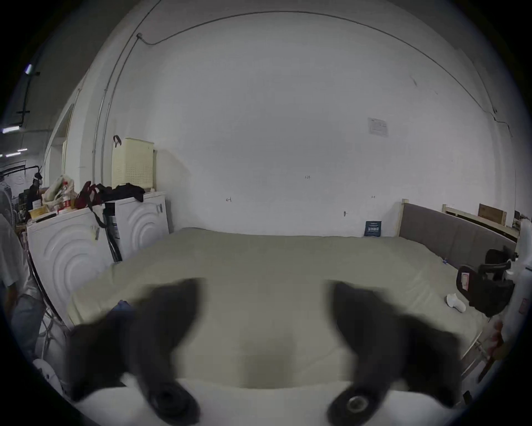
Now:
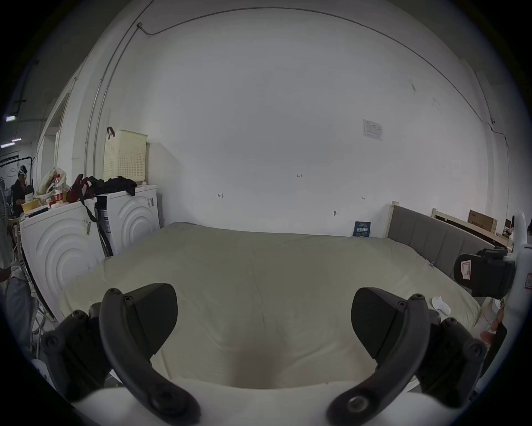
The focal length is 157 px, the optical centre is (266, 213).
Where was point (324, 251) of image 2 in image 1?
[335, 252]
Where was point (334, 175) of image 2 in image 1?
[342, 175]
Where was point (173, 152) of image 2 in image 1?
[180, 158]
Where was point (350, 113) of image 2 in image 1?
[354, 112]
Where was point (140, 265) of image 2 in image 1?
[148, 270]
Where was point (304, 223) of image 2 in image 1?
[314, 225]
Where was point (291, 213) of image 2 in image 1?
[301, 215]
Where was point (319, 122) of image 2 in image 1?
[324, 122]
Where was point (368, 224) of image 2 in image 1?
[379, 223]
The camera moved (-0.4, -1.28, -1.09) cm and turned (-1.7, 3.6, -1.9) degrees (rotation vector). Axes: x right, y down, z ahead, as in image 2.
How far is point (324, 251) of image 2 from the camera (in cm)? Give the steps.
In image 1: (335, 252)
Lens distortion: too large to triangulate
Depth by eye ≈ 92.1 cm
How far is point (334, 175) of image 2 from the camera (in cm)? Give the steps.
In image 1: (342, 175)
Lens distortion: too large to triangulate
Depth by eye ≈ 117.9 cm
